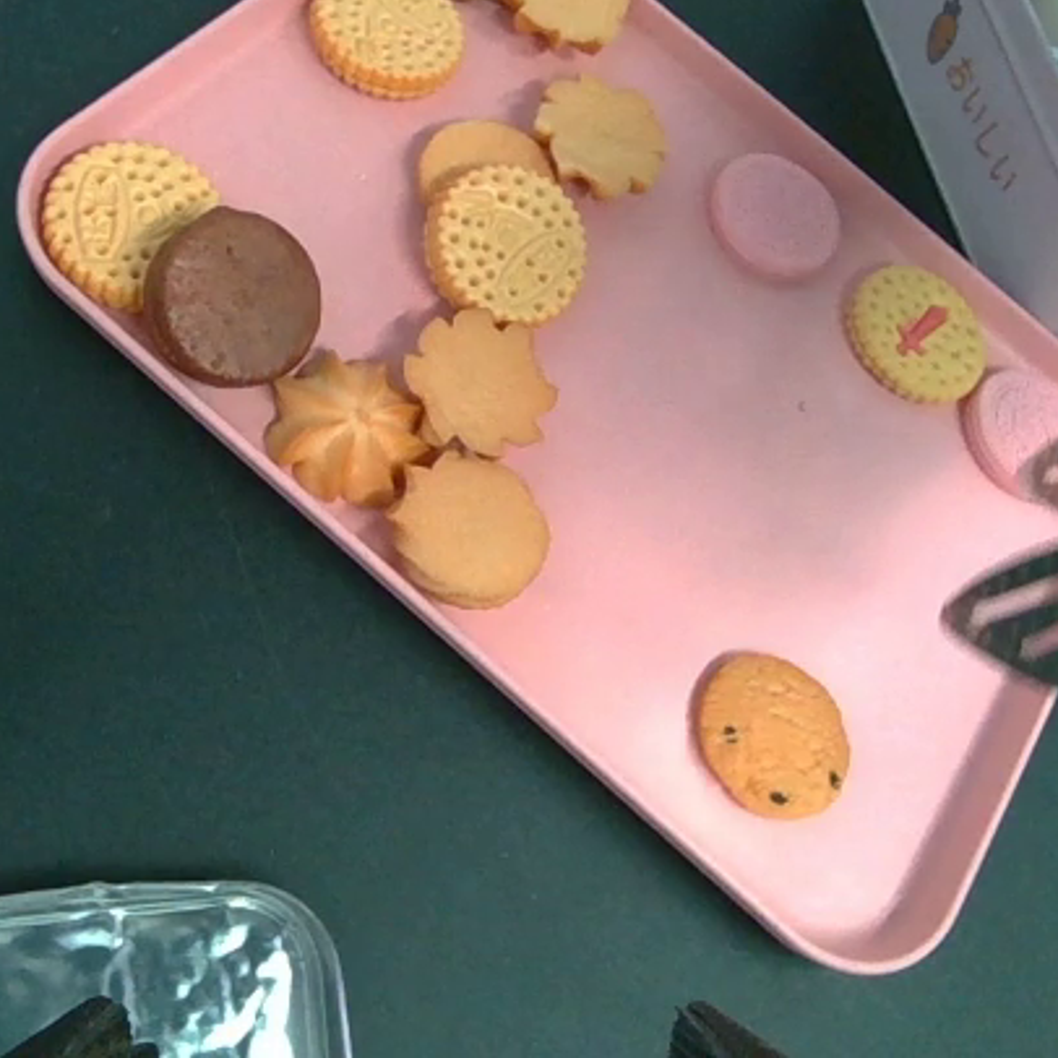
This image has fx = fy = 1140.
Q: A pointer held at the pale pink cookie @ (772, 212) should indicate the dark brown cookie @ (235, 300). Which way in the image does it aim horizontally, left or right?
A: left
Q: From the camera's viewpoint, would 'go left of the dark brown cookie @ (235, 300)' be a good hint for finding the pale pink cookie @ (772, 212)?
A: no
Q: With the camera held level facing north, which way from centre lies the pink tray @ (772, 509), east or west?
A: east
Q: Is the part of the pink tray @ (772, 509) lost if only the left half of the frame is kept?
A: yes
